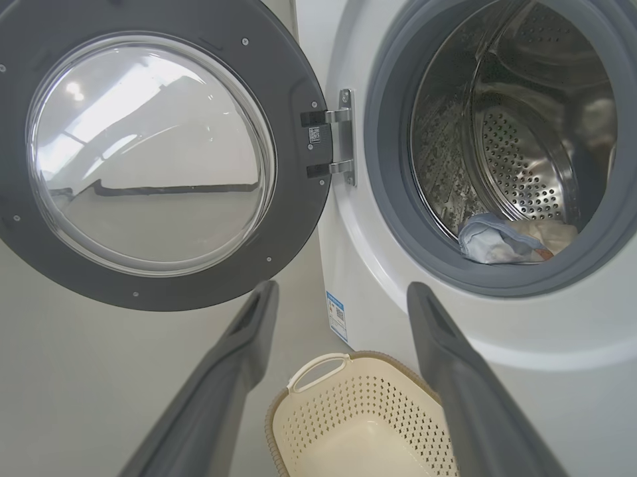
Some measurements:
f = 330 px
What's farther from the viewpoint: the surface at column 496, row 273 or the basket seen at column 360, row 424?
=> basket seen at column 360, row 424
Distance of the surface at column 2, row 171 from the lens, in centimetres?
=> 39.4
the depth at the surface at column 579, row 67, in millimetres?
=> 526
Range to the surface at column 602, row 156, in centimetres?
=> 54.0
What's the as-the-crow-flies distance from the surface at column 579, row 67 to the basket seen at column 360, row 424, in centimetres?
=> 71.9
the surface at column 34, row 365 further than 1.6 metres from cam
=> no
